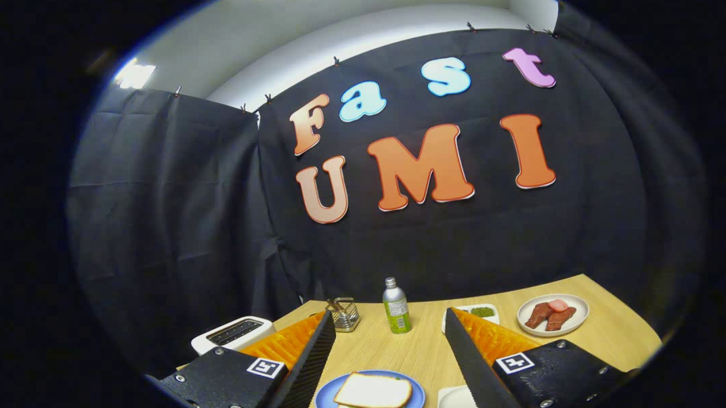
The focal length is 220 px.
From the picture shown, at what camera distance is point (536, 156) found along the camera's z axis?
0.582 meters

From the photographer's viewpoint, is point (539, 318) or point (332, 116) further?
point (332, 116)

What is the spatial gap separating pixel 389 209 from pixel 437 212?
0.629 feet

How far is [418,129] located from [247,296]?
4.022 ft

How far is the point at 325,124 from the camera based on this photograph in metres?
1.030

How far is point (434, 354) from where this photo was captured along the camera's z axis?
15.06 inches

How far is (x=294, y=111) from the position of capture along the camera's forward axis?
1.149 meters

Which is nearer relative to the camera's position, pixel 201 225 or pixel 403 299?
pixel 403 299

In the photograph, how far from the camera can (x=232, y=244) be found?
39.61 inches

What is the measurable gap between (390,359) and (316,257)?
0.807 meters

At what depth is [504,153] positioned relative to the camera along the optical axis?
2.100 ft

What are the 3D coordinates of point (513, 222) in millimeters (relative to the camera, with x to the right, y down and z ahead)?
(512, 66, 637)

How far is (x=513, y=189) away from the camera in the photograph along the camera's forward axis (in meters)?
0.633

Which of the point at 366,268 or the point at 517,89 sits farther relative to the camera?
the point at 366,268

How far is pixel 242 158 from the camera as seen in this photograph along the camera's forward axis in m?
1.195

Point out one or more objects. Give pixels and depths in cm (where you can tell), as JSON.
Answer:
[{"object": "small white tray", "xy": [481, 311]}, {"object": "white toaster", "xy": [233, 333], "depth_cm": 36.4}, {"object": "small wire basket", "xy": [344, 314]}, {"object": "silver cap", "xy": [390, 283], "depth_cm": 55.1}]

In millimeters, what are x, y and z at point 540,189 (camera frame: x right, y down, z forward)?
(598, -75, 583)

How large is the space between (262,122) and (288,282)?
1.181 metres
